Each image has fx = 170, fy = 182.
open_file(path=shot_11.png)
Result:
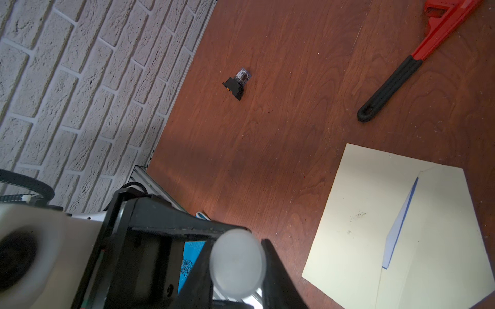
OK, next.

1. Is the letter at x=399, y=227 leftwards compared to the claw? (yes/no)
No.
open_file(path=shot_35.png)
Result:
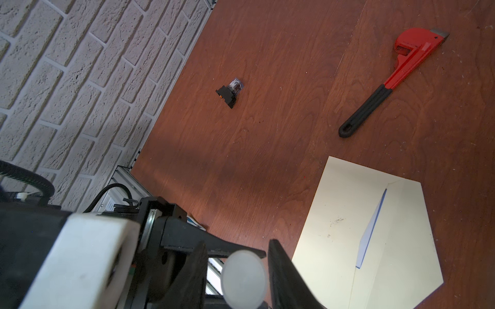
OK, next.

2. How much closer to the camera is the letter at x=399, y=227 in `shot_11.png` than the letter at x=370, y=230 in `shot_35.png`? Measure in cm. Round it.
4 cm.
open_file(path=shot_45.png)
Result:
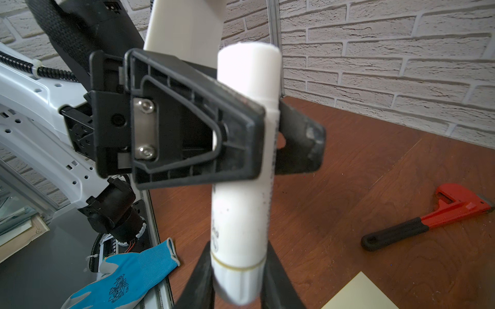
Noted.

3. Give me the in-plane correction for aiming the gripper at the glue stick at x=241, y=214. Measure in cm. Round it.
Right 0 cm, up 4 cm.
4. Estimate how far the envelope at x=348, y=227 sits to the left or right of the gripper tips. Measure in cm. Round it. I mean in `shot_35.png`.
Right 19 cm.
